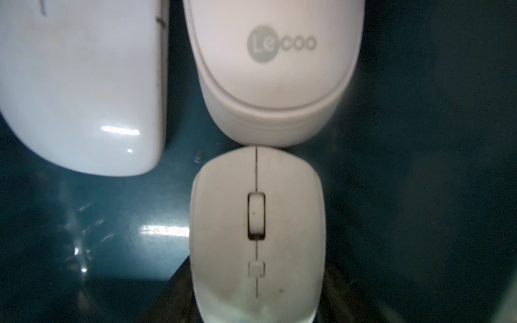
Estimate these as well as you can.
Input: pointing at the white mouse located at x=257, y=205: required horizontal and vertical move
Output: 0.0 cm left; 4.3 cm up
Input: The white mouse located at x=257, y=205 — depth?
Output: 6.8 cm
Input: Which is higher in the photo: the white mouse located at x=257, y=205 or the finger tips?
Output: the white mouse located at x=257, y=205
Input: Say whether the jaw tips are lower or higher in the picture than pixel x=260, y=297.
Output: higher
